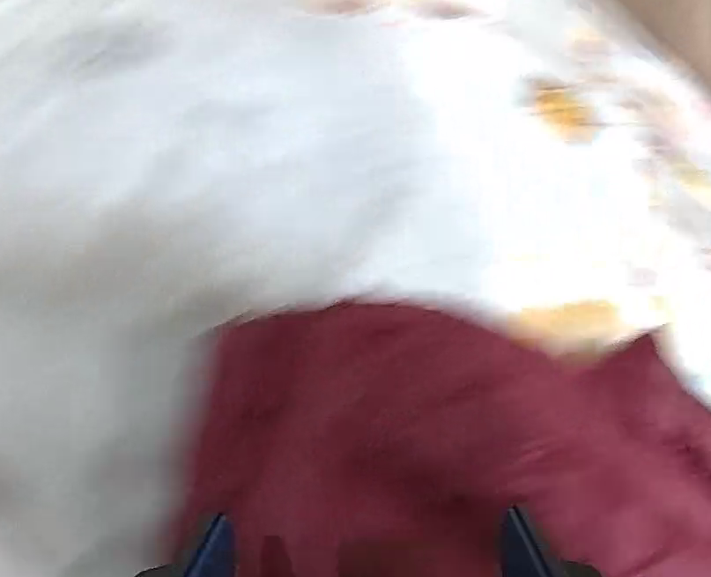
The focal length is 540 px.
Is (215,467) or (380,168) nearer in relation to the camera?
(215,467)

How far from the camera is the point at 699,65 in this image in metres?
0.541

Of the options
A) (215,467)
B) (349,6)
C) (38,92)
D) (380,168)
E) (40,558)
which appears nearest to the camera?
(40,558)

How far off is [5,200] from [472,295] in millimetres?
243

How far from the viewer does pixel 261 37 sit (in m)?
0.341

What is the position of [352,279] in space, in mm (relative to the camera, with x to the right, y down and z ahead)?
(-1, -4, 264)

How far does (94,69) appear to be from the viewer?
0.890 feet

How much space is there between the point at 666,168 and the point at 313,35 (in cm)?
35.5

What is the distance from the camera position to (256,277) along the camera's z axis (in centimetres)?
24.2

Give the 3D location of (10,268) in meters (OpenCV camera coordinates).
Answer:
(-0.144, -0.014, 0.196)

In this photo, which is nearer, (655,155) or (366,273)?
(366,273)

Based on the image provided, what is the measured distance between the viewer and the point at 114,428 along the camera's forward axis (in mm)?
183

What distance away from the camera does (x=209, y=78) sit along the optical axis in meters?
0.300

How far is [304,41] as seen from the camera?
1.170 ft

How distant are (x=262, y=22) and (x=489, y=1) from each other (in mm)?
262

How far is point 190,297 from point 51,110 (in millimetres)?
137

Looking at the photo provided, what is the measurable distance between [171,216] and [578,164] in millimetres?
339

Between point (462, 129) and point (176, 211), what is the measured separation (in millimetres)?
225

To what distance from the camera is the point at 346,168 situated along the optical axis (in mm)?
305

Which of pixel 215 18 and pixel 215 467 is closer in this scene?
pixel 215 467

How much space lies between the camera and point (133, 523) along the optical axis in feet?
0.552

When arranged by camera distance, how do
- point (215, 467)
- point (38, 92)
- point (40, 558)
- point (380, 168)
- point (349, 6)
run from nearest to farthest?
point (40, 558) < point (215, 467) < point (38, 92) < point (380, 168) < point (349, 6)

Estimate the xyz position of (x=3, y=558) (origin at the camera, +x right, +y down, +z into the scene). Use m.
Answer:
(-0.123, 0.087, 0.142)
